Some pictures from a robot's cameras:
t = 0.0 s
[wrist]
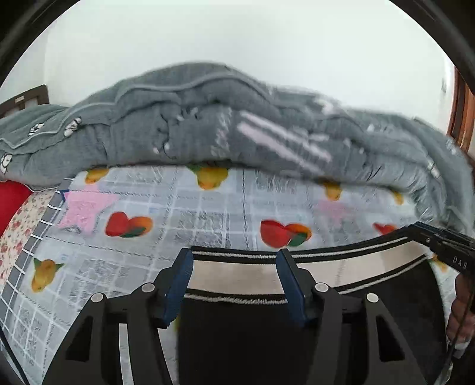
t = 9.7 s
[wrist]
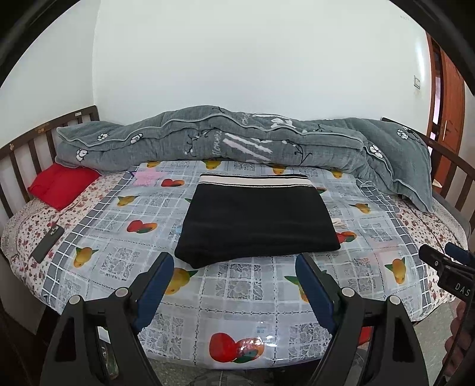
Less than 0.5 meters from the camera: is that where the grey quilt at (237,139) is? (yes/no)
No.
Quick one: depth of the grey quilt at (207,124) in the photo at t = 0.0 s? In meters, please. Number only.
0.282
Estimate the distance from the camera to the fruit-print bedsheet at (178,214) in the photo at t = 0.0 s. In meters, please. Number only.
0.265
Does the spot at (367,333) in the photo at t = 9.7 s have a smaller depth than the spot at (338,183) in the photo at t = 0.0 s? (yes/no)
Yes.
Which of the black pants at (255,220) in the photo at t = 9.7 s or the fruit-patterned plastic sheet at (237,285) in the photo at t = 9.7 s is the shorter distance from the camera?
fruit-patterned plastic sheet
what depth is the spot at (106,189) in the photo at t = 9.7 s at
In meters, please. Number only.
0.560
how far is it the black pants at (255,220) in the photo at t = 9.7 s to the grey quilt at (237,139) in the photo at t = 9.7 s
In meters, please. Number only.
0.348
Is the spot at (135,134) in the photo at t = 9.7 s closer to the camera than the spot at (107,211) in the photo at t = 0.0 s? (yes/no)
No.
